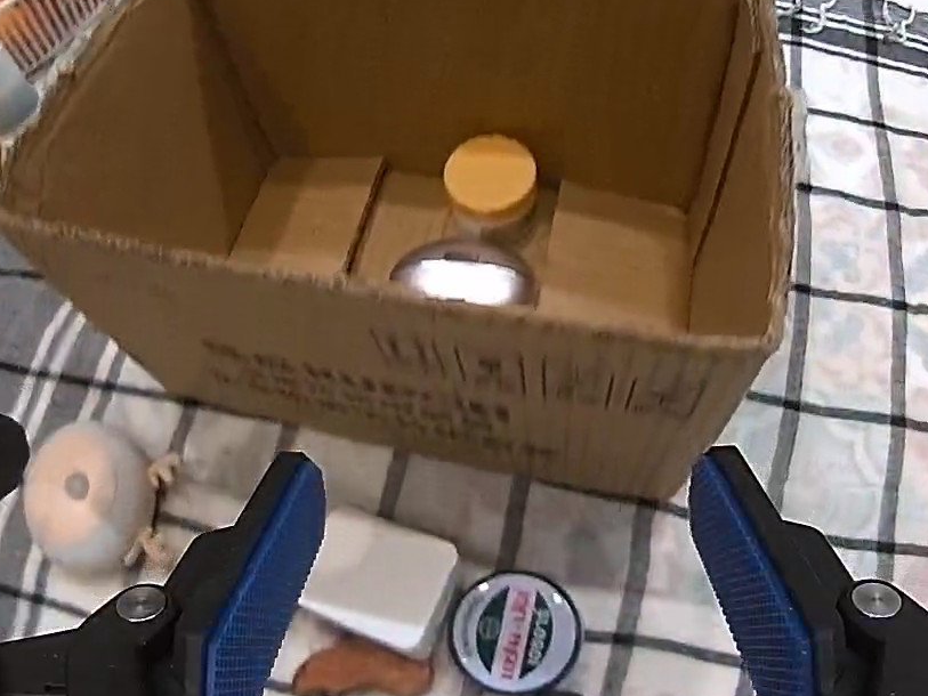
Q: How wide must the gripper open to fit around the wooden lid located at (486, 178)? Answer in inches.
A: Something like 1.6 in.
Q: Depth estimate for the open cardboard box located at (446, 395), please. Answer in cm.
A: The camera is 19.9 cm from the open cardboard box located at (446, 395).
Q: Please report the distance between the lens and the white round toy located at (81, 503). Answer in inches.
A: Depth: 9.8 in.
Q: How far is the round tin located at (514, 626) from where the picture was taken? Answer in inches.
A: The depth is 9.1 in.
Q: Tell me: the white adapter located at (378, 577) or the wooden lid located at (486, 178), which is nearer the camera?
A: It's the white adapter.
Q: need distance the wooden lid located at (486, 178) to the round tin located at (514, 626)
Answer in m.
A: Estimated: 0.182 m.
